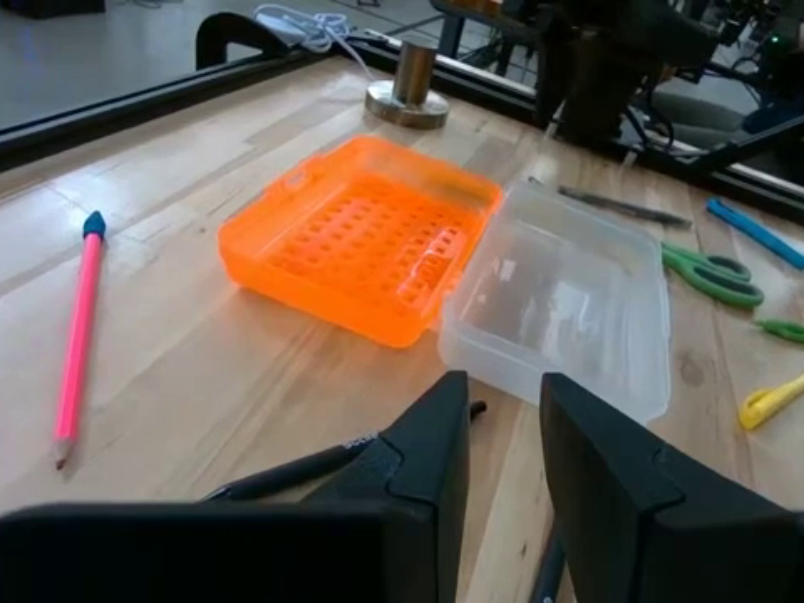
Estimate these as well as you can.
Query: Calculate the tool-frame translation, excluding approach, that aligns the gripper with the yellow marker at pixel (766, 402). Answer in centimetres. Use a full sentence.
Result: The sideways and vertical offset from the gripper's axis to the yellow marker at pixel (766, 402) is 19.0cm to the right and 12.7cm down.
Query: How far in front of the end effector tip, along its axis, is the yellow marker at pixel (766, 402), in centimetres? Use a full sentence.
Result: Along the gripper's pointing direction, the yellow marker at pixel (766, 402) lies ahead of the fingertips by 21.8cm.
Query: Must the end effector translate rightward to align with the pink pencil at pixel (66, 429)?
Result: no
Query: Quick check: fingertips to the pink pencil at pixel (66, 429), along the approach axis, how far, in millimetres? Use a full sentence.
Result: To be level with the pink pencil at pixel (66, 429), the gripper must still advance 92mm.
